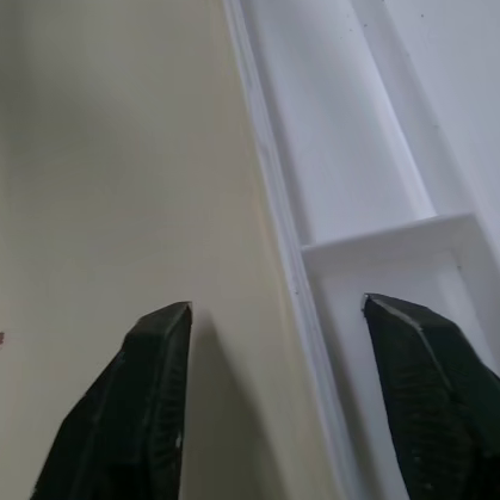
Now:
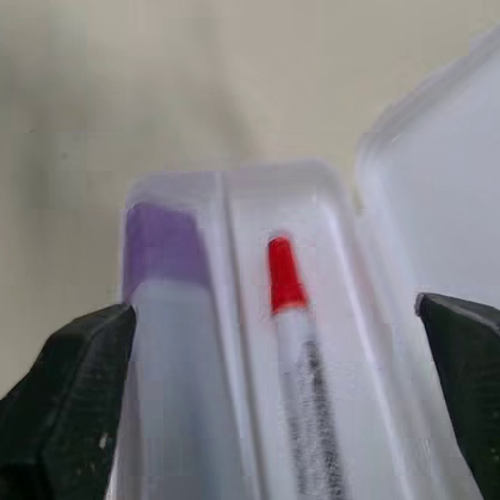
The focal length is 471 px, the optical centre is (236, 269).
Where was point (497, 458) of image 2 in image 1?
on the gripper
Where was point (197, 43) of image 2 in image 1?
out of view
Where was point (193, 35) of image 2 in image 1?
out of view
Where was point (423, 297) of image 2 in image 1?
on the gripper
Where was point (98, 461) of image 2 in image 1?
on the gripper
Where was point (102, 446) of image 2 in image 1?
on the gripper
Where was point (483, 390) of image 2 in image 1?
on the gripper
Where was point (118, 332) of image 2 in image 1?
on the gripper
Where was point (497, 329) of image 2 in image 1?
on the gripper
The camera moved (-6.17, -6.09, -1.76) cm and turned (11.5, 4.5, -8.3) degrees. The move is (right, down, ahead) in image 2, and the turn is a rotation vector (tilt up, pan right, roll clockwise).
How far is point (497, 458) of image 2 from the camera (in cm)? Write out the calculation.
In image 1: it moves with the camera, so can't triangulate
Depth ≈ 7.3 cm
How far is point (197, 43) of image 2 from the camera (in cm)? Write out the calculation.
In image 1: out of view, so can't triangulate
Depth ≈ 27.7 cm
